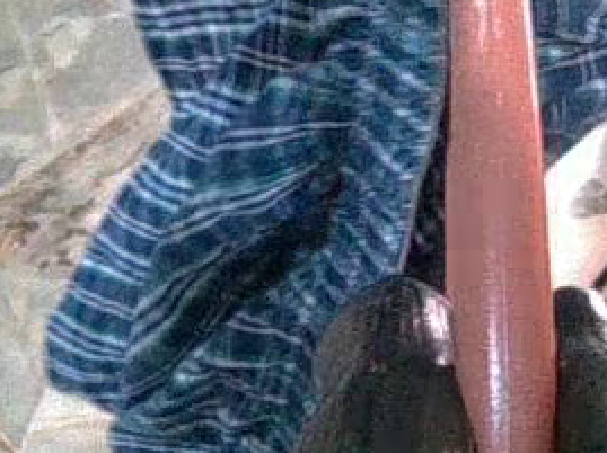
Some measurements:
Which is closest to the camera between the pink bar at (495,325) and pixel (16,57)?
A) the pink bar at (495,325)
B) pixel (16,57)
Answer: A)
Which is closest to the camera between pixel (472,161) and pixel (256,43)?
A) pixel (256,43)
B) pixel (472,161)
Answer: B)
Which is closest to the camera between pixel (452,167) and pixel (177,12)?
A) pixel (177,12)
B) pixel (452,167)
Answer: B)
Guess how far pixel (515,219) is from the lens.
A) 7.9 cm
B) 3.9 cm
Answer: A)
